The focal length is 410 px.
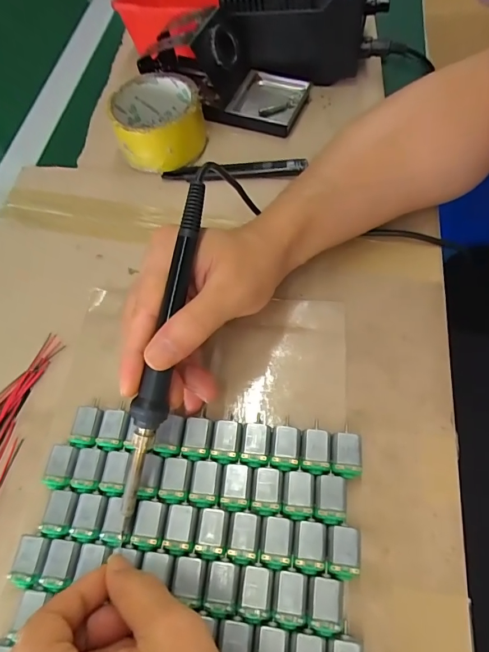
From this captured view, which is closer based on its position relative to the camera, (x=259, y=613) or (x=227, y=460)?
(x=259, y=613)

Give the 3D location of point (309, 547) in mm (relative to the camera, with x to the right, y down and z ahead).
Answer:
(38, 127, 233)

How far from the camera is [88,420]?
0.910 ft

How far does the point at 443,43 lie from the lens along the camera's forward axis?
745mm

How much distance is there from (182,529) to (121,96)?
15.08 inches

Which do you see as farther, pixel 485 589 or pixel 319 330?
pixel 485 589

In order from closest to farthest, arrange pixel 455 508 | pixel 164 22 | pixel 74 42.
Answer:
pixel 455 508, pixel 164 22, pixel 74 42

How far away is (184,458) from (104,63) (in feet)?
1.679

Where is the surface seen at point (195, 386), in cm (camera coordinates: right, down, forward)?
(-3.2, 3.9, 26.2)

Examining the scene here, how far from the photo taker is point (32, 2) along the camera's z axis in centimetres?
69.7

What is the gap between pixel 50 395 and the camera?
0.302m

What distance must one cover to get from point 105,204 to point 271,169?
160 millimetres

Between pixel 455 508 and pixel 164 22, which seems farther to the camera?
pixel 164 22

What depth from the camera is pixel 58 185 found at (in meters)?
0.398

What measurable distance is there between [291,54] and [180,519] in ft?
1.475

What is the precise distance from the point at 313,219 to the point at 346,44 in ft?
0.786

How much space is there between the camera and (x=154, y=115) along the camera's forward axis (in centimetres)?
42.8

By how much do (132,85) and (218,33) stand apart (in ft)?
0.308

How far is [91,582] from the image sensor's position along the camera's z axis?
21.3 cm

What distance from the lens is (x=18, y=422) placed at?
0.294m

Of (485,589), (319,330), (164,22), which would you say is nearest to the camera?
(319,330)

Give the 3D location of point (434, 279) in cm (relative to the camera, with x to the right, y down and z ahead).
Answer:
(15.1, -3.7, 32.2)

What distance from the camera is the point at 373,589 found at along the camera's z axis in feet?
0.770
